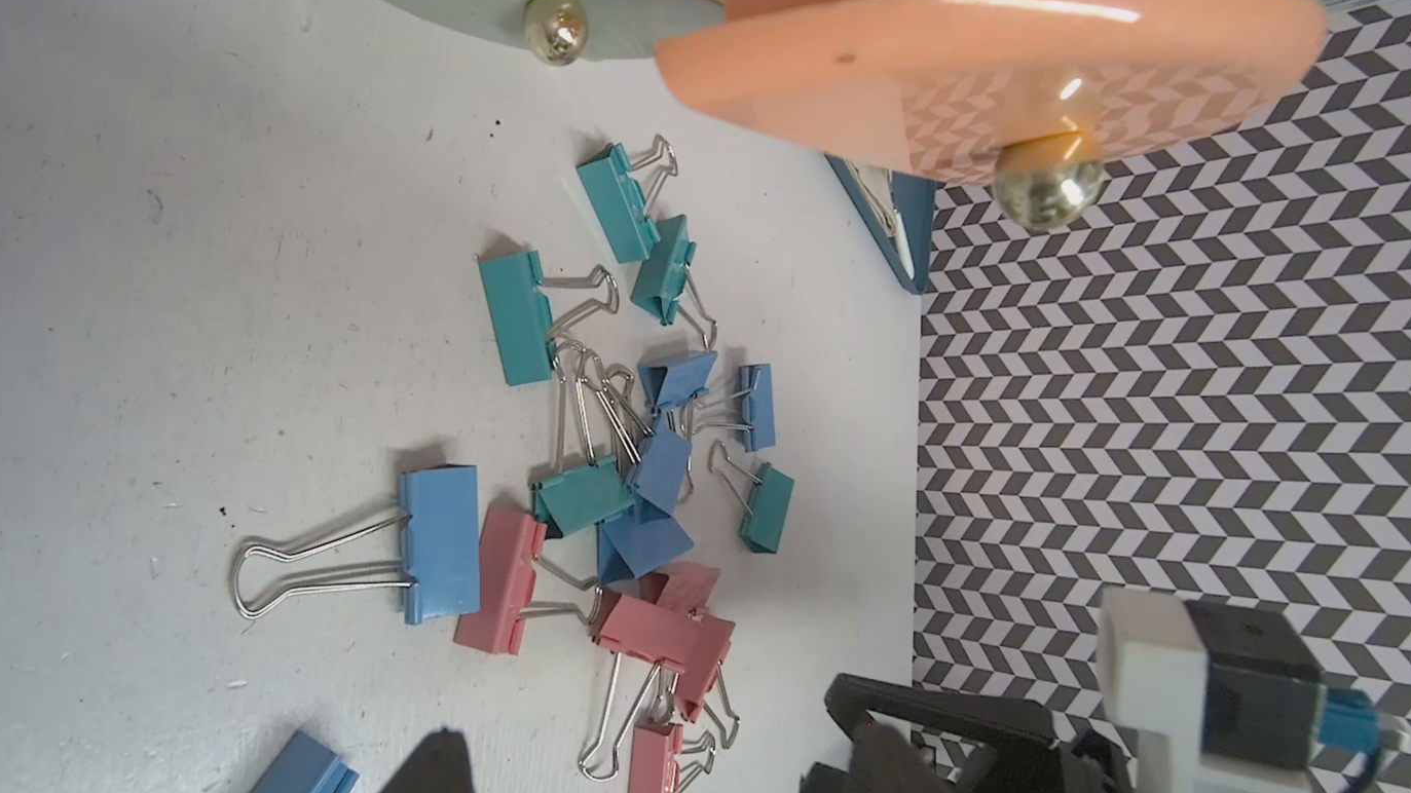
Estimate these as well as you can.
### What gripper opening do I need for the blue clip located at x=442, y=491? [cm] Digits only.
2.8

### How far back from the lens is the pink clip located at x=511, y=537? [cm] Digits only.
28.0

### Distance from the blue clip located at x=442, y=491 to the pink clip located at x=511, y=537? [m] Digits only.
0.041

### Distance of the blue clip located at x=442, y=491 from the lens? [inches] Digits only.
10.0

